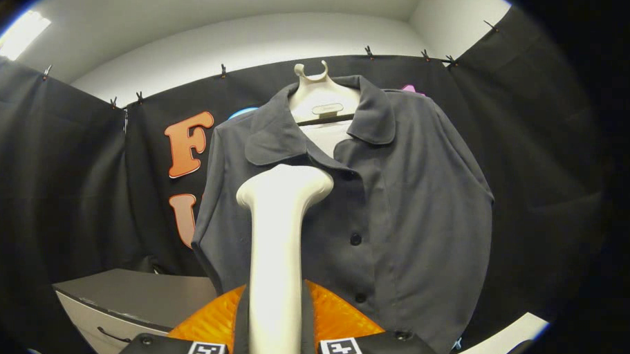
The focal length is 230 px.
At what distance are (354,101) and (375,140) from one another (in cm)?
11.3

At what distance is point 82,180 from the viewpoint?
0.69m

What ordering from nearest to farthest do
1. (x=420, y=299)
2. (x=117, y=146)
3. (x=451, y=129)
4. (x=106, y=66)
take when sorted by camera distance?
(x=420, y=299) < (x=451, y=129) < (x=117, y=146) < (x=106, y=66)

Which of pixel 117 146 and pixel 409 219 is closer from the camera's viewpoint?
pixel 409 219

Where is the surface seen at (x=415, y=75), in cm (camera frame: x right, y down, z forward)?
(66.4, -73.2, 120.2)

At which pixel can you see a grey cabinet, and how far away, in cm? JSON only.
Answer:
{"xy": [131, 306], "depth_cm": 30.1}

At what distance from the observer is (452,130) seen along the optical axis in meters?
0.37

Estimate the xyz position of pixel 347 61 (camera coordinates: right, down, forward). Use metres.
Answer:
(0.232, -0.815, 1.222)

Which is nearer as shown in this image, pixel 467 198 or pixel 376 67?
pixel 467 198

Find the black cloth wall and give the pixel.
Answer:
(33, 175)

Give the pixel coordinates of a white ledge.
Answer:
[497,346]

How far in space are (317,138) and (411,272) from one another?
28.5 cm

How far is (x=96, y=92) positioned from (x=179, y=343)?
2.54 m

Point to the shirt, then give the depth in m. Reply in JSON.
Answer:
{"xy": [380, 209], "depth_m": 0.323}

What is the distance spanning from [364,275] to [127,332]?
47.8 cm

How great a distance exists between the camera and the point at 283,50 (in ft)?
4.53

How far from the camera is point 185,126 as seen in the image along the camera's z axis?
3.736ft

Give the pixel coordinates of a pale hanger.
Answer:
[319,95]

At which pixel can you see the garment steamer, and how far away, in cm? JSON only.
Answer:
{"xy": [276, 278], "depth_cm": 10.9}

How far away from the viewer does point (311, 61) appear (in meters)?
1.23

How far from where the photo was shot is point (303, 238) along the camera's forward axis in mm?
317

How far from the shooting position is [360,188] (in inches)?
12.80

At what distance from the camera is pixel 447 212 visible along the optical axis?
323mm
